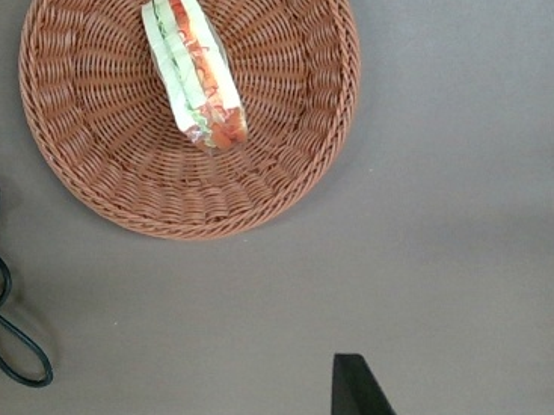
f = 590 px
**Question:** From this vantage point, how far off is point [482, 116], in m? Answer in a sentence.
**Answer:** The distance between the lens and point [482, 116] is 0.588 m.

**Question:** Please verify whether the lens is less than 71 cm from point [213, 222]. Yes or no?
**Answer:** yes

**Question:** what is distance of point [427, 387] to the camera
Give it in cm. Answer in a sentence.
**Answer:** From where the picture was taken, point [427, 387] is about 65.0 cm away.

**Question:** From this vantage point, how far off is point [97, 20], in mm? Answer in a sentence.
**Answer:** Along the camera's viewing axis, point [97, 20] is 511 mm out.

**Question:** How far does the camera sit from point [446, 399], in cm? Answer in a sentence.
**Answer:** The z-distance from the camera to point [446, 399] is 65.5 cm.

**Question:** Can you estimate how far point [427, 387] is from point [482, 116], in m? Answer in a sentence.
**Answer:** The Euclidean distance from point [482, 116] to point [427, 387] measures 0.287 m.

